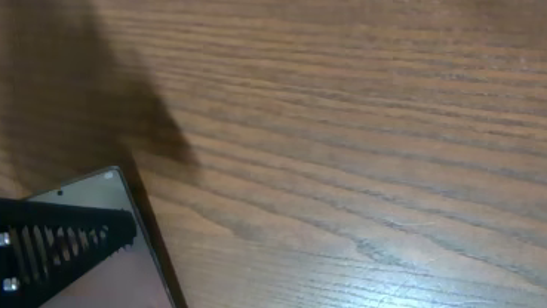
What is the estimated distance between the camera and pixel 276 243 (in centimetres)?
29.7

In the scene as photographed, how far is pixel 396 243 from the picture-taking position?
10.38 inches

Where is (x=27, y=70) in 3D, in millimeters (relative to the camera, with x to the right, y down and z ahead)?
(-177, -61, 380)

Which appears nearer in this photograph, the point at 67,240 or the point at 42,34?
the point at 67,240

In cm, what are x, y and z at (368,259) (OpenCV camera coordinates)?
(5.5, 6.1, 27.1)

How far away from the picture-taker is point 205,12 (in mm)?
312

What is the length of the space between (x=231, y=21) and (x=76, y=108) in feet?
0.445

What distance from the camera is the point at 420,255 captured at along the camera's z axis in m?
0.258

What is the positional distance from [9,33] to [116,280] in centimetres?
20.2

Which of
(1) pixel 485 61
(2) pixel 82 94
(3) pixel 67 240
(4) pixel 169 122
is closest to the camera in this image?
(1) pixel 485 61

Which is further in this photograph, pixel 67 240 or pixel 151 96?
pixel 151 96

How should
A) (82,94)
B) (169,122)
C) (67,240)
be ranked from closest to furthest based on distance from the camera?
1. (67,240)
2. (169,122)
3. (82,94)

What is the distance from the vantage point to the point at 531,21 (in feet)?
0.749

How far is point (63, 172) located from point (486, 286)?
11.74 inches

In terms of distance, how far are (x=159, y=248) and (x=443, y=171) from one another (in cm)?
19.6

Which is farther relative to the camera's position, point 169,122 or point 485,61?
point 169,122

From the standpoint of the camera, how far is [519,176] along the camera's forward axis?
0.766 feet

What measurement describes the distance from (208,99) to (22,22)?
166mm

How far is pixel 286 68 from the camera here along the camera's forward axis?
0.948ft

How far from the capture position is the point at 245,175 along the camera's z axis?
0.999ft

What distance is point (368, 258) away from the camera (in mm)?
271

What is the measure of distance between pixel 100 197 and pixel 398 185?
0.642ft

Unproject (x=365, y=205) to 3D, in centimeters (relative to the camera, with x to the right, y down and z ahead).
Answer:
(5.3, 2.9, 27.1)
